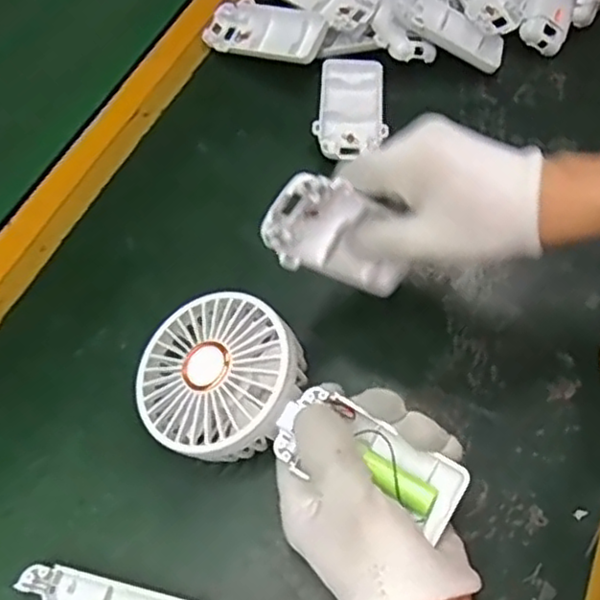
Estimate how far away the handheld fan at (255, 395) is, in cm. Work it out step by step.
Endpoints: (140, 356), (469, 475)
True size ≈ 18.0 cm
Size in pixels = sqrt((469 - 140)^2 + (475 - 356)^2) = 350 px
Focal length ≈ 680 px
Distance = focal length * true size / size in pixels = 680 * 18.0 / 350 = 35.0 cm
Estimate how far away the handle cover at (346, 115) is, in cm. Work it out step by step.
Endpoints: (350, 59), (350, 159)
True size ≈ 7.5 cm
Size in pixels = 159 - 59 = 100 px
Distance = focal length * true size / size in pixels = 680 * 7.5 / 100 = 51.0 cm
